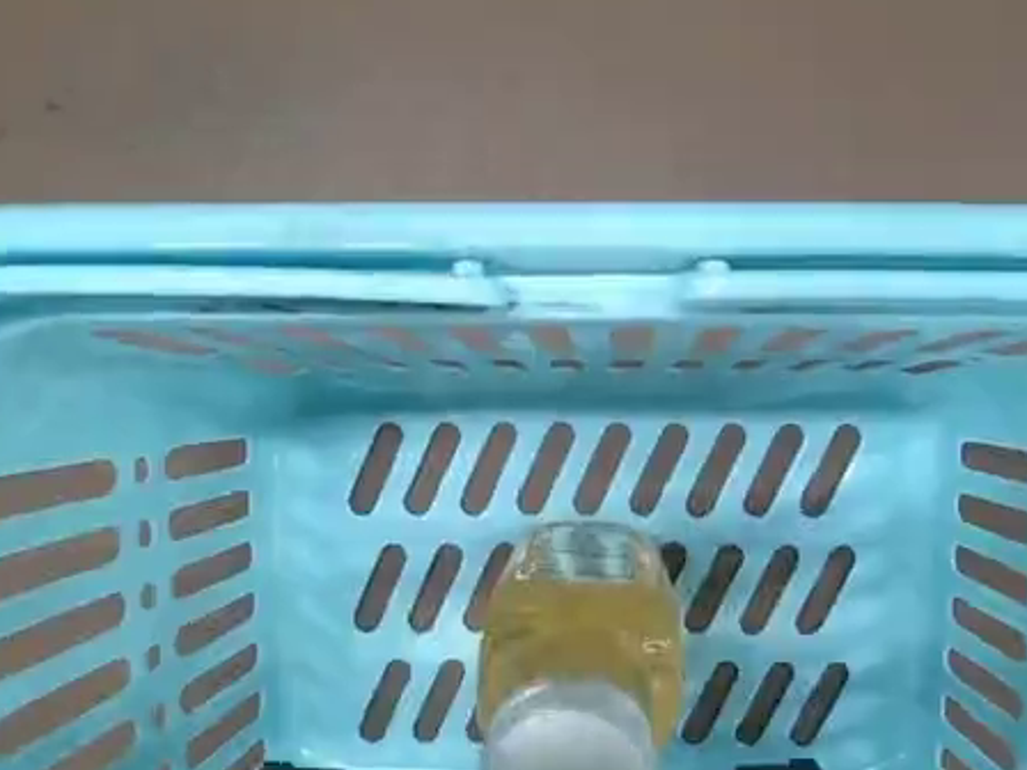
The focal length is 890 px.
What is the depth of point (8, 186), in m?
0.333
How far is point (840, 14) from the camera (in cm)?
32.2
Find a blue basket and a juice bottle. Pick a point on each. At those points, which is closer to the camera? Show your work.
Blue basket: at (968, 470), depth: about 31.6 cm
Juice bottle: at (581, 640), depth: about 23.5 cm
Compare the depths: 23.5 < 31.6
Answer: juice bottle
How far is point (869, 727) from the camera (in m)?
0.358
